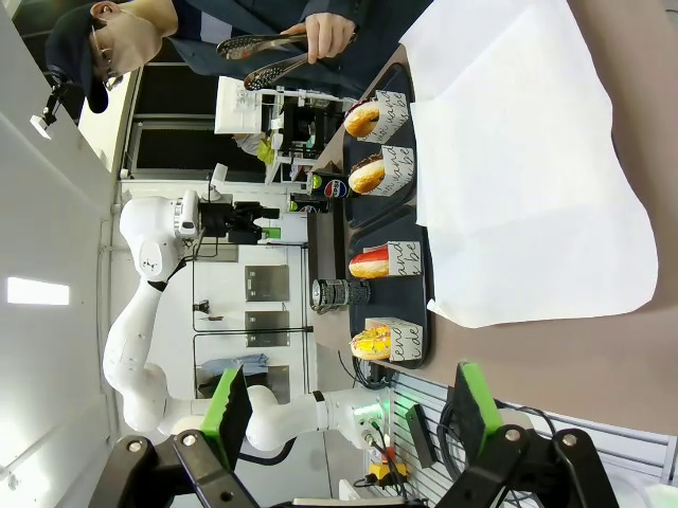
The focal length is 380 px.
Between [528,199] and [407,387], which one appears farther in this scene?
[407,387]

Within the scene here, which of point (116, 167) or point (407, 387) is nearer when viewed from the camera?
point (407, 387)

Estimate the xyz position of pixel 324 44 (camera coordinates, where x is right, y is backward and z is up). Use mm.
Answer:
(-23, -525, 333)

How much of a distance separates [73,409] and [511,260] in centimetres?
308.2

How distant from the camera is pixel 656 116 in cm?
21.5

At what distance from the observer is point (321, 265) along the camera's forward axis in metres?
1.135

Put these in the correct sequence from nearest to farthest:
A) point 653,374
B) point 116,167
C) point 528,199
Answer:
point 653,374 → point 528,199 → point 116,167

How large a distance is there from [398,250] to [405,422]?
0.556m

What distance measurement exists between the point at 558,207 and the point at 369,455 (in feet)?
3.097

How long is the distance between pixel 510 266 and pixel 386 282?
1.123ft

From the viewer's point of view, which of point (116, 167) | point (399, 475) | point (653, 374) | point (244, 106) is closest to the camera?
point (653, 374)

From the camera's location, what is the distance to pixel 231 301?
3475 mm

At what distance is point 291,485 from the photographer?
3387 mm

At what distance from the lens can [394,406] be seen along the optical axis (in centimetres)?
98.2

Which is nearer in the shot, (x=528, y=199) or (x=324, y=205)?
(x=528, y=199)

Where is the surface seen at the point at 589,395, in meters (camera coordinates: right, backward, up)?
(0.230, -0.285, -0.123)

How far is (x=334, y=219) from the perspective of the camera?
3.279ft

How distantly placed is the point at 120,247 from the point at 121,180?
688mm

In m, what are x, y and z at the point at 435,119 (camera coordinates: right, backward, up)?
(0.130, -0.482, 0.192)

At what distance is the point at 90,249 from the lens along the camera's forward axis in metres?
2.714

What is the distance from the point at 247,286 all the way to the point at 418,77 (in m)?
3.191

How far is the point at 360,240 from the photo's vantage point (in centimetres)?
83.7

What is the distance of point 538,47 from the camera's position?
0.311 meters
